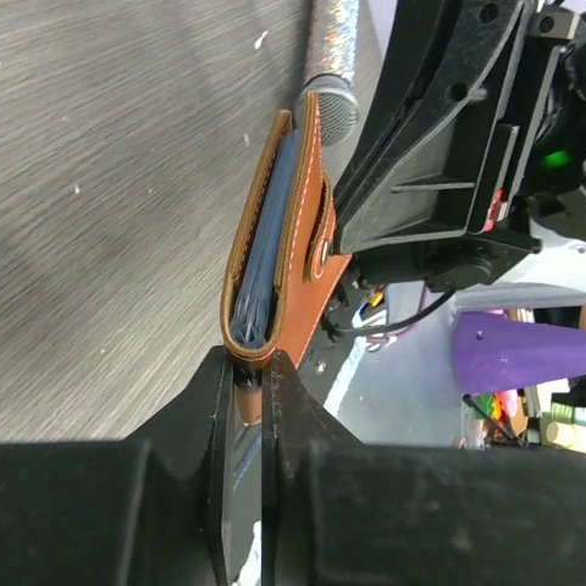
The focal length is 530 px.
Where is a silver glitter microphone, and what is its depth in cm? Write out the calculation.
Location: (326, 54)
Edges: (306, 72), (353, 73)
Span in pixels = √((353 − 306)² + (73 − 72)²) = 47 px
Actual span ≈ 3.9 cm
Depth = focal length × actual span / span in pixels = 530 × 3.9 / 47 = 44.0 cm
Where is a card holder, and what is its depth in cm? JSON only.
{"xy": [283, 253], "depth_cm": 12.8}
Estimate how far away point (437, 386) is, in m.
0.70
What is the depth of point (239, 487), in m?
0.33
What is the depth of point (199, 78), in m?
0.34
